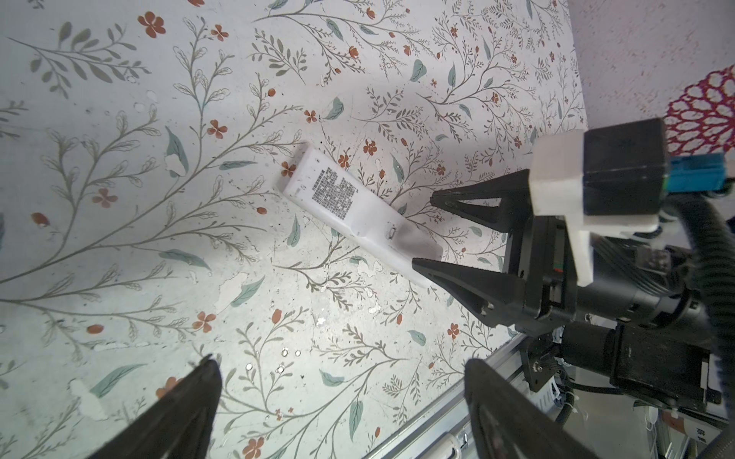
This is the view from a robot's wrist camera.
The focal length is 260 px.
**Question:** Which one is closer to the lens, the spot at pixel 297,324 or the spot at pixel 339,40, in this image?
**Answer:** spot at pixel 297,324

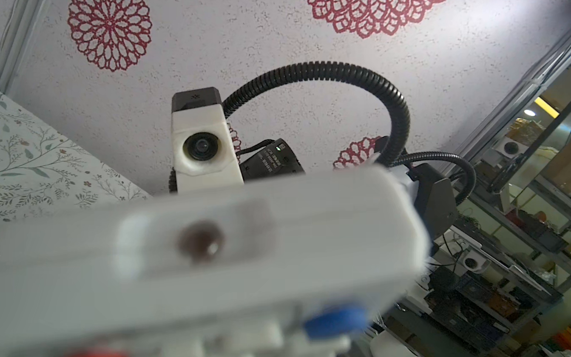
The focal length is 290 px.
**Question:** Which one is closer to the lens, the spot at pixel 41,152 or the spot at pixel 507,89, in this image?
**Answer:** spot at pixel 41,152

